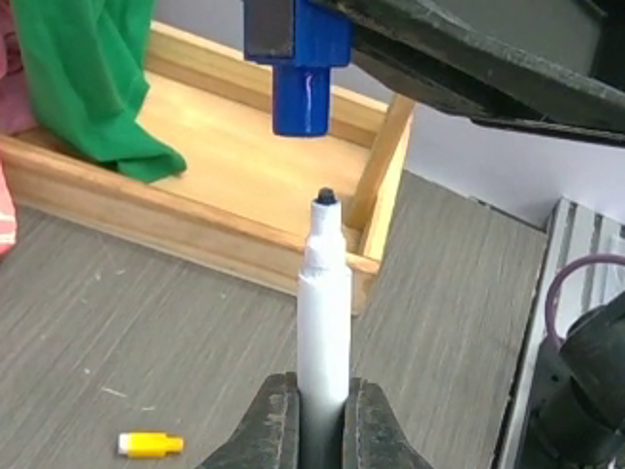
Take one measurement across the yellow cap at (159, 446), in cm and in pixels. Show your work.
True size ≈ 4.1 cm
Endpoints: (119, 446), (183, 446)
Apparent size = 183 - 119 = 64 px
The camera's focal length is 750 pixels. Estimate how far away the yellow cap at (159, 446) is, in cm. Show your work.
Distance from the camera = focal length × true size / apparent size = 750 × 4.1 / 64 = 48.0 cm
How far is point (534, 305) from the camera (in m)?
0.68
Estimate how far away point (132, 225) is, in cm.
59.0
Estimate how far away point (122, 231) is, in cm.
59.7
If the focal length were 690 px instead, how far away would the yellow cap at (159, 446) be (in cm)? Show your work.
Distance from the camera = focal length × true size / apparent size = 690 × 4.1 / 64 = 44.2 cm
